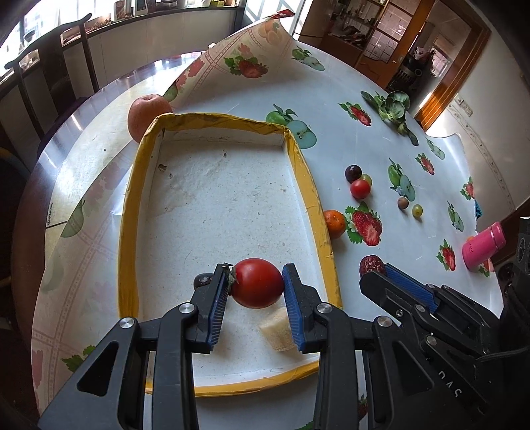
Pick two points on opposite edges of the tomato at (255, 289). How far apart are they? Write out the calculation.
Physical size ≈ 2.9 cm
Endpoints: (255, 257), (255, 309)
Size in the image = 309 − 257 = 52 px
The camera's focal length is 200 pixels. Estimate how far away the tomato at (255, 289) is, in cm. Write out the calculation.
Distance = focal length × physical size ÷ size in the image = 200 × 2.9 ÷ 52 = 11.2 cm
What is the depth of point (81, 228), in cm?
16.4
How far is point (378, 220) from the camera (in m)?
0.280
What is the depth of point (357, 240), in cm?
25.3
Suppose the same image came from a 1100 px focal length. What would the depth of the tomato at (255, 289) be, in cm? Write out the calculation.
Distance = focal length × physical size ÷ size in the image = 1100 × 2.9 ÷ 52 = 61.3 cm
